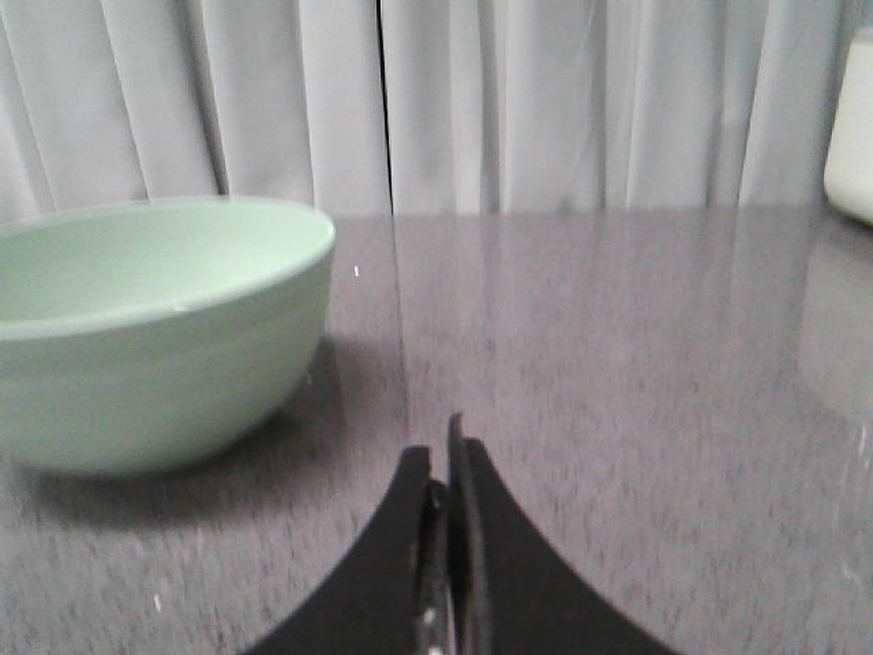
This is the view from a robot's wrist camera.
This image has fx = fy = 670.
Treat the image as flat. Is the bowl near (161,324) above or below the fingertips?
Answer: Above
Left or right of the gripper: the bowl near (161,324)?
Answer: Left
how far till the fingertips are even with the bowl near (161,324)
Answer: 12.4 cm
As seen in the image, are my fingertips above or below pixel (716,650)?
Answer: Above
